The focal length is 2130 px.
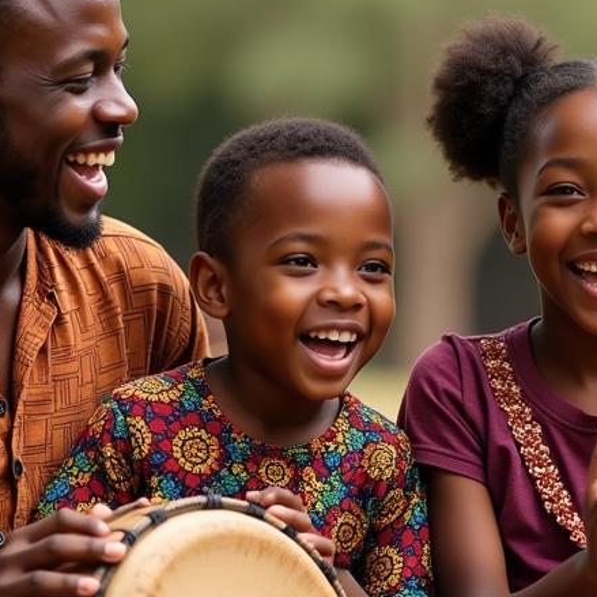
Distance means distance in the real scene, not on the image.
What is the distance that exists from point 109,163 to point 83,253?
0.29 m

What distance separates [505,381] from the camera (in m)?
4.20

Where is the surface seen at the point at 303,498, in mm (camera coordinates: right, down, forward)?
(10, 366, 3894)

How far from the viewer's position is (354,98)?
118 feet

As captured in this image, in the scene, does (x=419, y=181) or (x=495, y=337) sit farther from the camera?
(x=419, y=181)

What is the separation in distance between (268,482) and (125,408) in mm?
295

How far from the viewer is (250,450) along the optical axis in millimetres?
3922

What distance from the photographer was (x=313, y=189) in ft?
13.0

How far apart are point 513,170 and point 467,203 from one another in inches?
1225

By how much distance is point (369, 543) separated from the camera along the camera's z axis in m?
3.99

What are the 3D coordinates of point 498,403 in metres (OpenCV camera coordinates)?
(0.39, 0.20, 4.16)

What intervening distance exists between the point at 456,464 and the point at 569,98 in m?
0.73

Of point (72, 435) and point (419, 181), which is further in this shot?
point (419, 181)

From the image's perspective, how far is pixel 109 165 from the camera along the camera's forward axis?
3916 millimetres

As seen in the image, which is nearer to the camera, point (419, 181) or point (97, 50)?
point (97, 50)

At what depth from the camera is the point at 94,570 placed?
133 inches

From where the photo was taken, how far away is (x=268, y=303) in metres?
3.91

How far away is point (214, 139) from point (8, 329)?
3542 centimetres

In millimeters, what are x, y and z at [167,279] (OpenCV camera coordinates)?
(-261, -38, 4265)

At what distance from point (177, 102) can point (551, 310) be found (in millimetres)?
33499

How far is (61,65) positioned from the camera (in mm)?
3797
